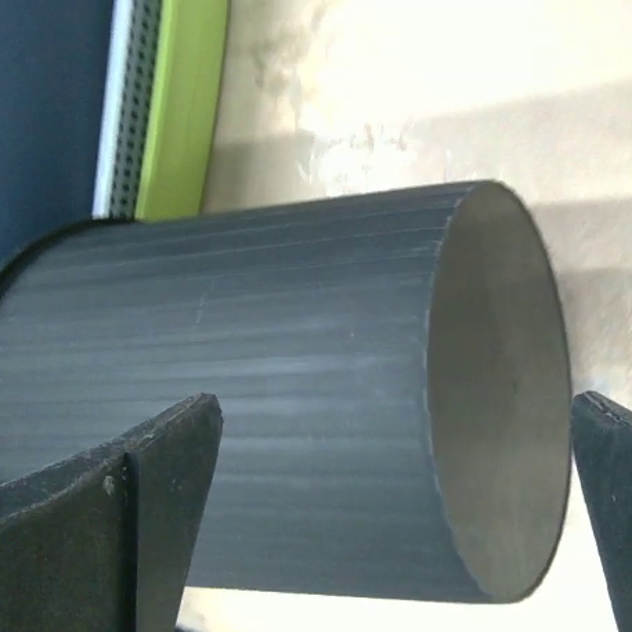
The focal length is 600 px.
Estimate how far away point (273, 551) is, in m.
0.238
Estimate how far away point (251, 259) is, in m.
0.251
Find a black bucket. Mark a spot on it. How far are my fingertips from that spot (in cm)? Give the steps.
Where the fingertips would meet: pixel (393, 403), depth ≈ 15.0 cm
Black bucket: pixel (353, 311), depth ≈ 21.7 cm
Ahead = object depth − fingertip depth = 21.7 − 15.0 = 6.7 cm
Right of the fingertips ≈ -1.5 cm
Down from the fingertips ≈ -2.6 cm
Distance = √(ahead² + right² + down²) = √(6.7² + (-1.5)² + (-2.6)²) = 7.3 cm
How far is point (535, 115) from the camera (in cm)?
38.0
